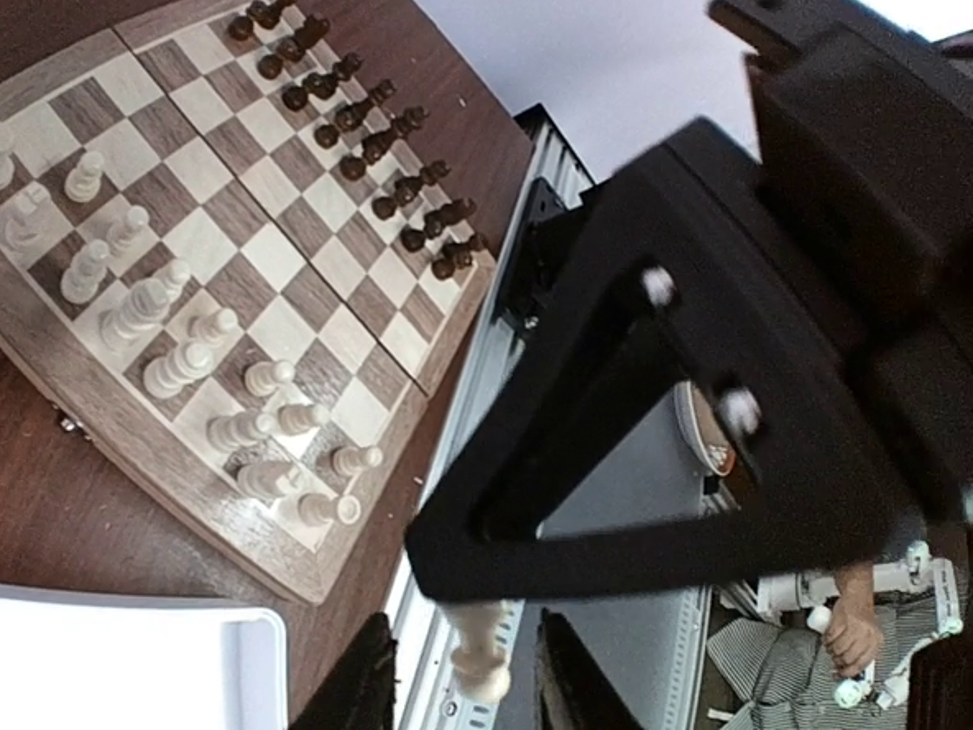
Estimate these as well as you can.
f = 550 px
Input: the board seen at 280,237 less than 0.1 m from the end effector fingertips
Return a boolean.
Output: False
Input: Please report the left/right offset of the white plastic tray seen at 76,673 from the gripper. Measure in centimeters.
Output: Left by 16.4 cm
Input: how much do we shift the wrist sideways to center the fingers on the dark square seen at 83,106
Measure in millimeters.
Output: Left by 185 mm
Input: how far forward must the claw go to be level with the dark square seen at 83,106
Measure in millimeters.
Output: About 171 mm
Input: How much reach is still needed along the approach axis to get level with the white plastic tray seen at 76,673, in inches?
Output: About 1.3 in
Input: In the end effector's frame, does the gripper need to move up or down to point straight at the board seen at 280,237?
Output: Up
